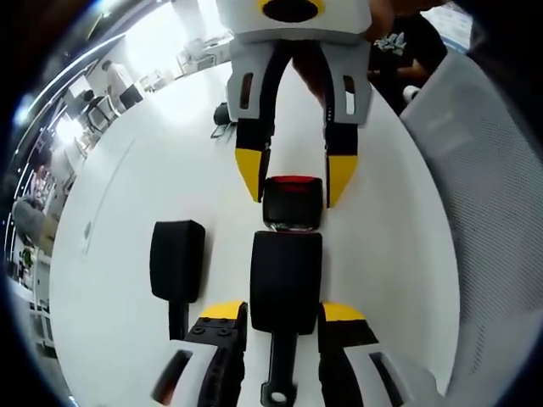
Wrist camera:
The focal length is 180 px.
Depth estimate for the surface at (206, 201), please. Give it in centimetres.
Looks like 18.0 centimetres.
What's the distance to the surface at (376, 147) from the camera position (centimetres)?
18.6 centimetres or so.
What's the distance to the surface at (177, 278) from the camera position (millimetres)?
124 millimetres or so.
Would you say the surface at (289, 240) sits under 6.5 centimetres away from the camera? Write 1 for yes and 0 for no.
0
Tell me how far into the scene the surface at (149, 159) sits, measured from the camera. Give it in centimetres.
Depth: 23.4 centimetres.
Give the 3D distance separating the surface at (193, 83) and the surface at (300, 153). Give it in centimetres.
My estimate is 46.5 centimetres.
